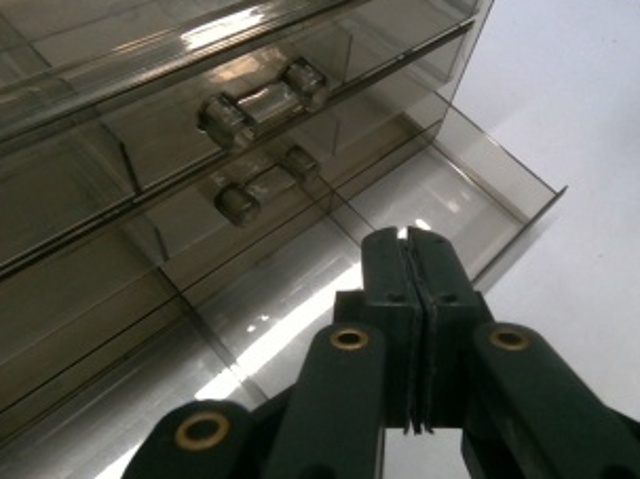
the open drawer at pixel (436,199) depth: 22 centimetres
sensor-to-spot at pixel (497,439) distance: 7 centimetres
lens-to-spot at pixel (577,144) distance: 25 centimetres
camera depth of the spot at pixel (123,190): 11 centimetres
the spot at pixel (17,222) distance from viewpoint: 10 centimetres
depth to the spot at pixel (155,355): 17 centimetres
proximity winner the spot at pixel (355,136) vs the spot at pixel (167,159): The spot at pixel (167,159)
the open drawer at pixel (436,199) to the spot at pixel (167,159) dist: 14 centimetres
